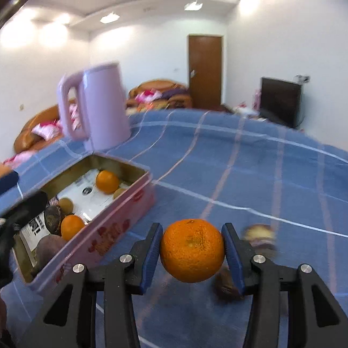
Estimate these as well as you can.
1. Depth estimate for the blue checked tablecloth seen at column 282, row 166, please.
25.0 cm.
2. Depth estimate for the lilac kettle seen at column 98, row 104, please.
32.8 cm.
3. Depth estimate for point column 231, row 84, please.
311.5 cm.
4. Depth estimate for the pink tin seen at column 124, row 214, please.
17.3 cm.
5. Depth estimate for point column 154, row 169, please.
28.7 cm.
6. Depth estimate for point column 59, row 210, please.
17.5 cm.
